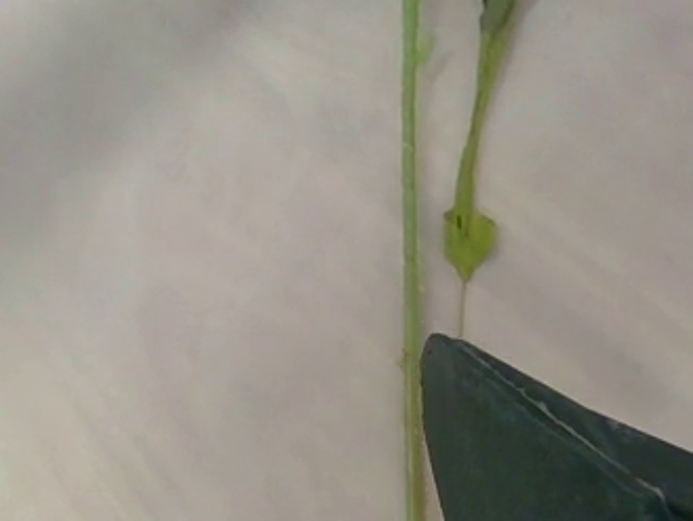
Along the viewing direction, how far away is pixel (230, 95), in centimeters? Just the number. 38.0
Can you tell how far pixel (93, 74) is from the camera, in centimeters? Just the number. 39.6
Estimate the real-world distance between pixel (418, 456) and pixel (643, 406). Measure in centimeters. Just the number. 7.2
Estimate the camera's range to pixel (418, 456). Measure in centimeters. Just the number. 31.6
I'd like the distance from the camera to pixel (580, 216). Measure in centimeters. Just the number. 33.7
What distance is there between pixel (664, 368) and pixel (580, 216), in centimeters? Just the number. 5.8
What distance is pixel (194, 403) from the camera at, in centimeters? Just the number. 33.3
